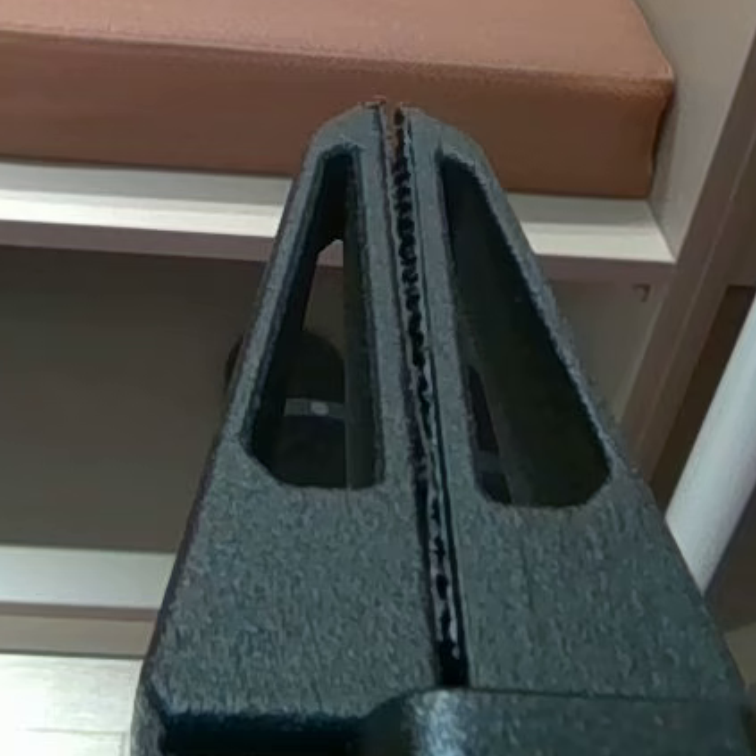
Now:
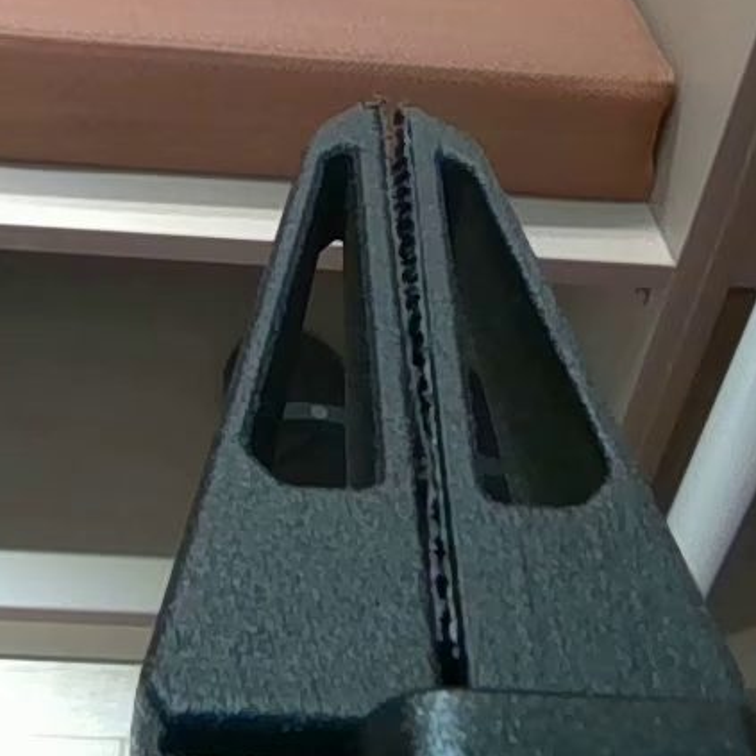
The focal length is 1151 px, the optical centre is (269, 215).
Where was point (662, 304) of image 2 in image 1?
[660, 301]
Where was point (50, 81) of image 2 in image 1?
[53, 77]
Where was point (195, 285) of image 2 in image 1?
[197, 282]
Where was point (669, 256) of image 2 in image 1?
[668, 253]
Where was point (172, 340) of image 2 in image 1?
[173, 337]
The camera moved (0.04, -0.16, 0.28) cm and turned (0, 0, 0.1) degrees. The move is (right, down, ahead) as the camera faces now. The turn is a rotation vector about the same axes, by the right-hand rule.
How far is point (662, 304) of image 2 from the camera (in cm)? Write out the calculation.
Match in image 1: (660, 301)
Lens distortion: small
Without the rotation = (660, 301) rotated by (0, 0, -0.1) degrees = (660, 300)
Shift in y = 300 - 304 = -4 px, too small to triangulate
Depth by eye ≈ 65.5 cm
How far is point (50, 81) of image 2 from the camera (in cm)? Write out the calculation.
Match in image 1: (53, 77)
Lens distortion: small
Without the rotation = (53, 77) rotated by (0, 0, -0.1) degrees = (53, 77)
Shift in y = 77 - 81 = -4 px, too small to triangulate
Depth by eye ≈ 63.3 cm
